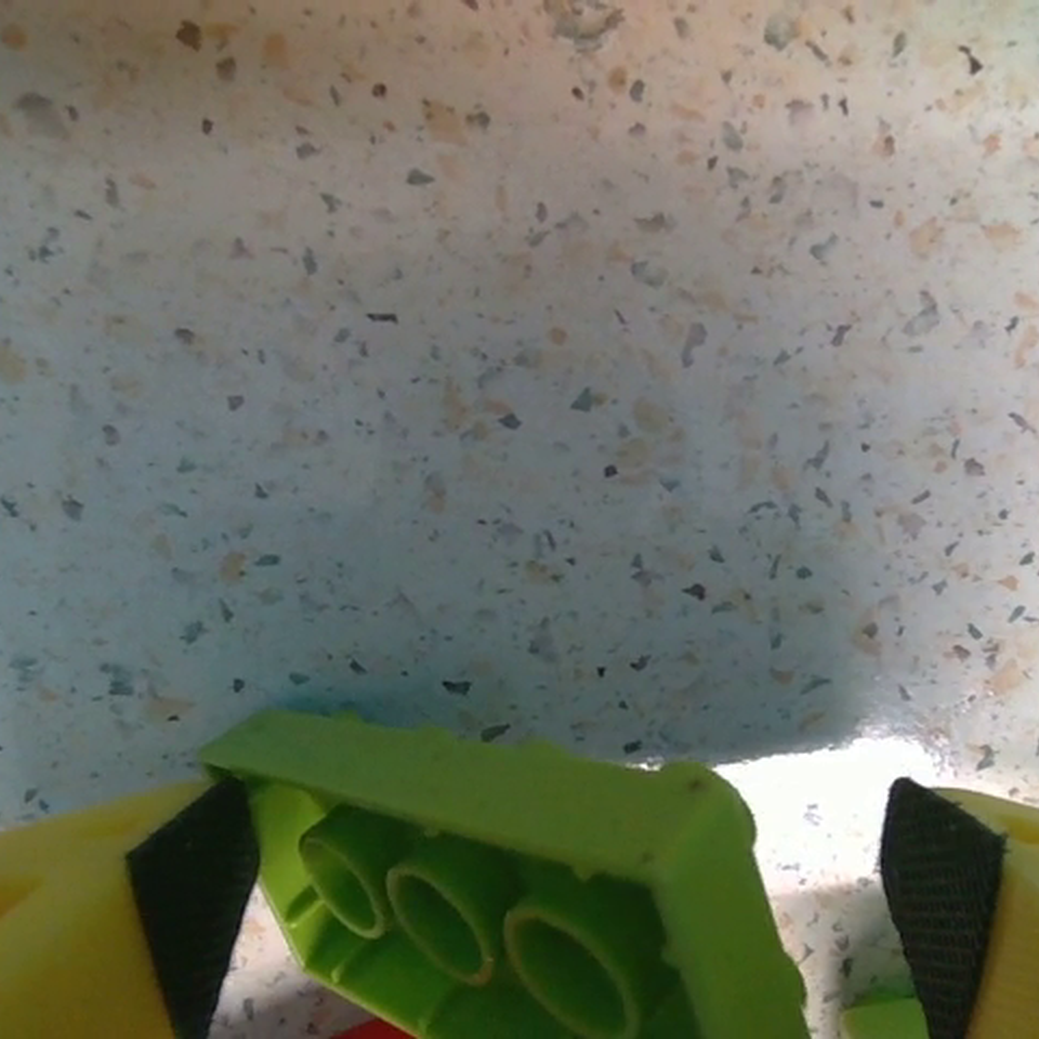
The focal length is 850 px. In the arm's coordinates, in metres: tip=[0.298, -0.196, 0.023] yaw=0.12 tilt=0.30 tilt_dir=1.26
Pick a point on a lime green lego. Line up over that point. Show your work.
Lime green lego: at (477, 888)
Going straight down, the gripper lands at: (567, 827)
Gap right in the picture ≈ -0.010 m
Gap up in the picture ≈ 0.001 m
Picture right, in the arm's axes = (cos(yaw), sin(yaw)) = (cos(0.12), sin(0.12)) = (0.993, 0.120)
Picture up, in the arm's axes = (-sin(yaw), cos(yaw)) = (-0.120, 0.993)
Move = gap right · picture right + gap up · picture up = -0.010 · (0.993, 0.120) + 0.001 · (-0.120, 0.993) = (-0.010, 0.000) m
Goal = tip + move = (0.298, -0.196) + (-0.010, 0.000) = (0.288, -0.196) m
Distance to move = √((-0.010)² + 0.000²) = 0.010 m
Already lined up (within 0.02 m)? 0.010 < 0.02, so yes
